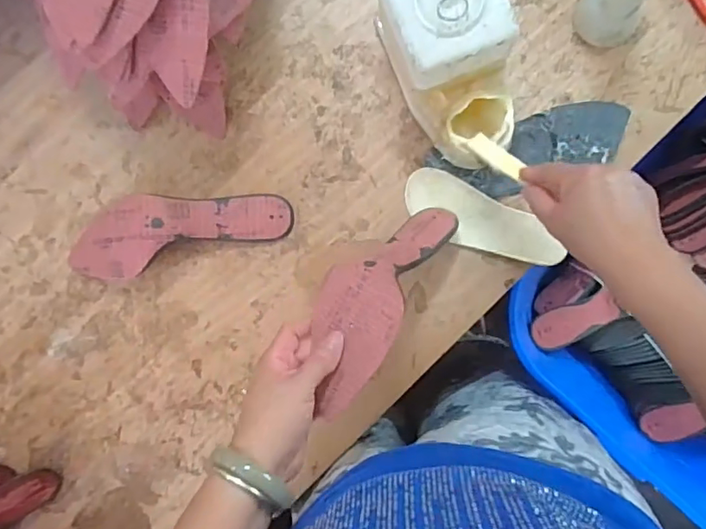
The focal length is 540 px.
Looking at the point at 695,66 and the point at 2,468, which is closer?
the point at 695,66

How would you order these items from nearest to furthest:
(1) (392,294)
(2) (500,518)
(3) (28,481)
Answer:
(2) (500,518) < (1) (392,294) < (3) (28,481)

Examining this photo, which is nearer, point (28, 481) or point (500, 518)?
point (500, 518)

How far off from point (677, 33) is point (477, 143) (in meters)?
0.278

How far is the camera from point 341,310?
479 mm

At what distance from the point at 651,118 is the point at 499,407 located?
1.195 ft

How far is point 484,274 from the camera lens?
612mm

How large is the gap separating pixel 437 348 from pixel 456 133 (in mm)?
240

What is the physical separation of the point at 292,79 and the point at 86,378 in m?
0.425

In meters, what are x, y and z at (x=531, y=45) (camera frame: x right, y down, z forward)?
(0.202, -0.248, 0.600)

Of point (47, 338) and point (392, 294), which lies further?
point (47, 338)

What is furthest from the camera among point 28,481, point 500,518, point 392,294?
point 28,481

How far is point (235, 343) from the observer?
63.8 cm

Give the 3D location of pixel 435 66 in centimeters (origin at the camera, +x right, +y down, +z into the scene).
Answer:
(7.6, -18.3, 49.1)

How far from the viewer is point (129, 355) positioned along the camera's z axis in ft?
2.127

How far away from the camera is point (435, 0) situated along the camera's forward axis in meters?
0.487

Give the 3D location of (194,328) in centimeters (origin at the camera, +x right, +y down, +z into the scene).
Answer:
(-18.3, 7.3, 64.2)

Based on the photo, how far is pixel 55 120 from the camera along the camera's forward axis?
0.649 metres

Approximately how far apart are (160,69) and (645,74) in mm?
513

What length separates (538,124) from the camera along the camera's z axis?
1.913ft

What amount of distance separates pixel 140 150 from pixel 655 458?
786 mm

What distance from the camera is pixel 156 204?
596 mm

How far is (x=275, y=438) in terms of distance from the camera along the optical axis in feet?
1.338
